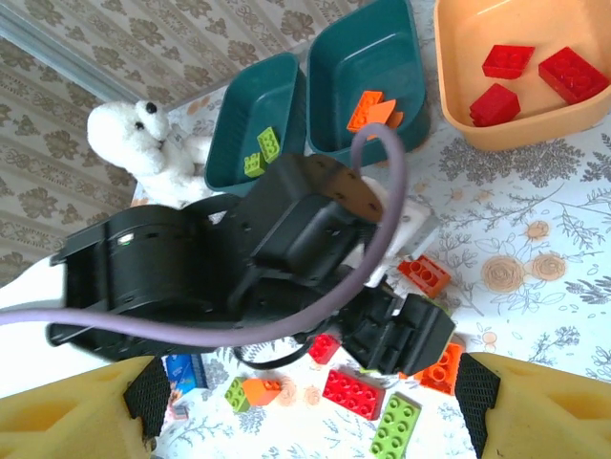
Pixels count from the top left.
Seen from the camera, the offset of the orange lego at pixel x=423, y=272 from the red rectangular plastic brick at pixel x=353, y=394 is 7.5 cm to the right, 13.2 cm up and 0.0 cm forward.
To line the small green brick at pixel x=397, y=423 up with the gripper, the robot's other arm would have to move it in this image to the left.
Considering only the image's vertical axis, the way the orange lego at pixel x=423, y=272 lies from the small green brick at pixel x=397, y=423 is up.
